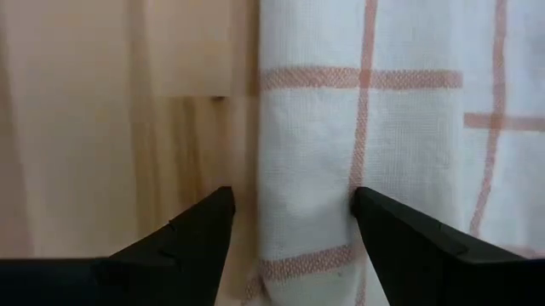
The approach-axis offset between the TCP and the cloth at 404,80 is 0.019 m.
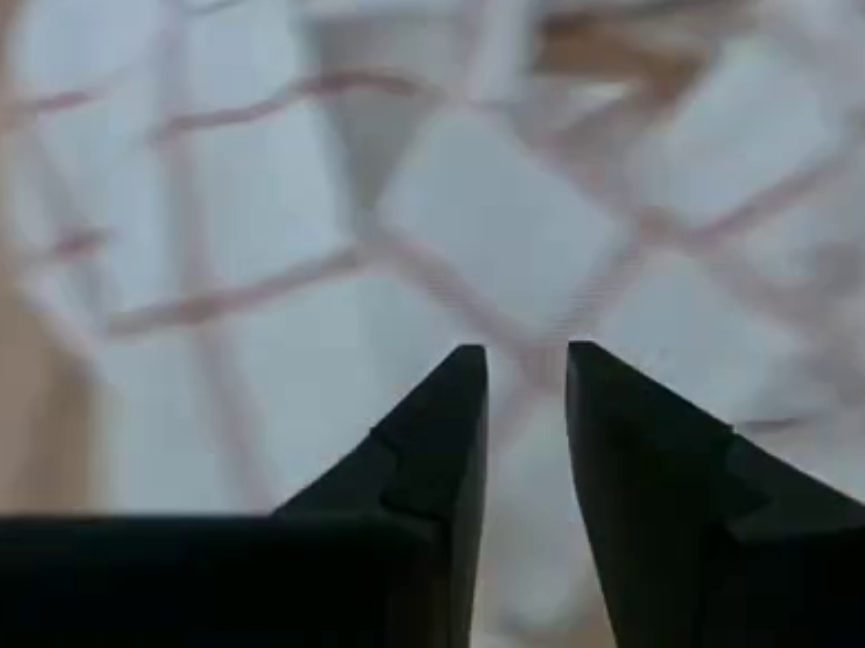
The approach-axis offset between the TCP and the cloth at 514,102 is 0.154 m.
